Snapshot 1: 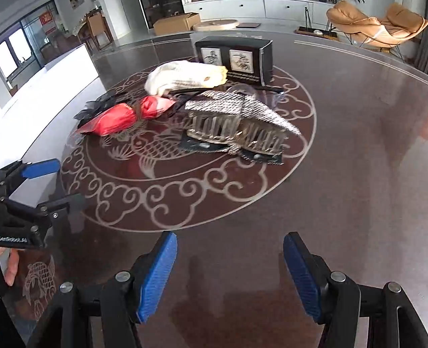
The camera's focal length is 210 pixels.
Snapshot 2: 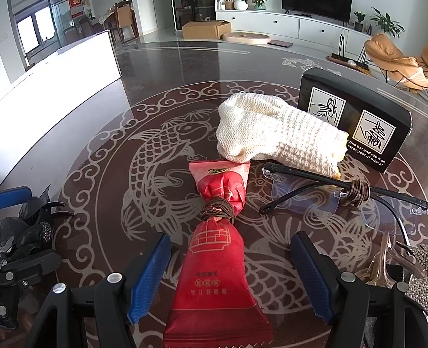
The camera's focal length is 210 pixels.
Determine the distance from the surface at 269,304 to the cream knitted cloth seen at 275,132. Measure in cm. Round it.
11cm.

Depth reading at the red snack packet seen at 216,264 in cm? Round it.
8cm.

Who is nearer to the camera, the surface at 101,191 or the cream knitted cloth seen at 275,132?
The cream knitted cloth seen at 275,132.

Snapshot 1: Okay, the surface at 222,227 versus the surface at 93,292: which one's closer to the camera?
The surface at 93,292.

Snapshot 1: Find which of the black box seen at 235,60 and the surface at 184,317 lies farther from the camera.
The black box seen at 235,60.

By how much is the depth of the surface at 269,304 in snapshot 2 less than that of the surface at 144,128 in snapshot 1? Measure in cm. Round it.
14cm.

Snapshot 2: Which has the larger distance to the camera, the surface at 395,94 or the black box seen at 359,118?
The surface at 395,94.

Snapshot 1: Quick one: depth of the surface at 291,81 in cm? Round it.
25cm.

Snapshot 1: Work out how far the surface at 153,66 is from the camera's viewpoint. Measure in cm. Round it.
37cm.

